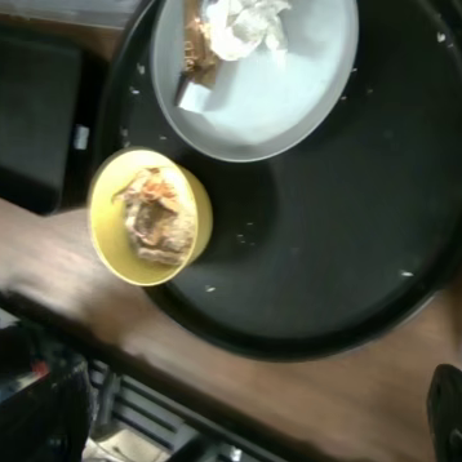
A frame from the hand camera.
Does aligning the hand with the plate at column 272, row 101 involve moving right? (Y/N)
Y
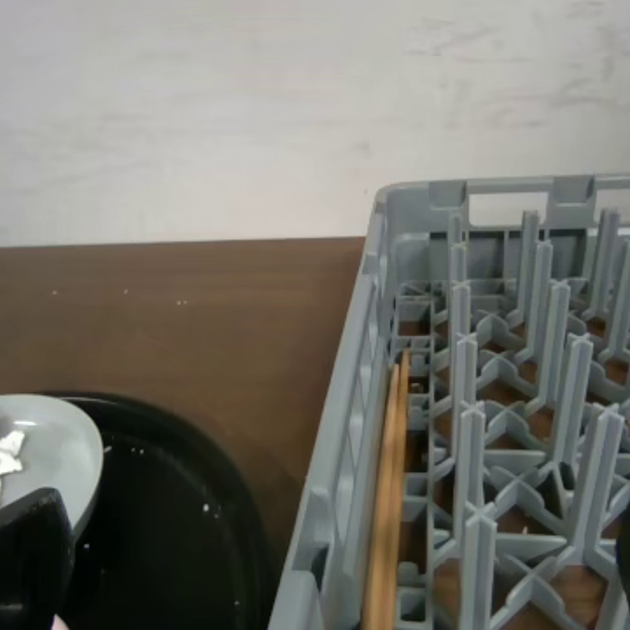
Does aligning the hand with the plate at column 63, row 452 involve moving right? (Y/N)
N
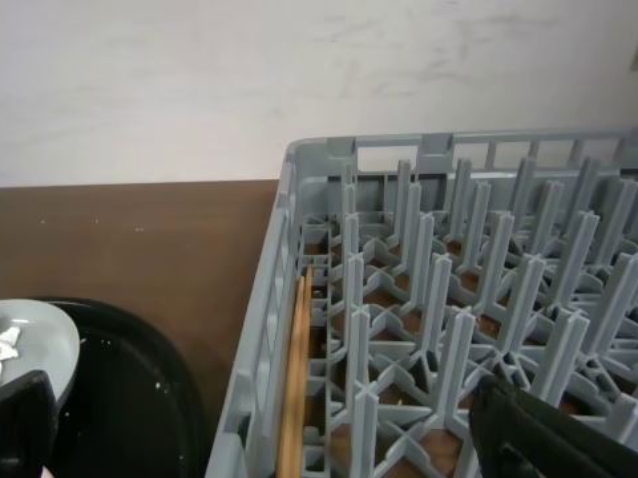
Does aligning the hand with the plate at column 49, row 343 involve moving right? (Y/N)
N
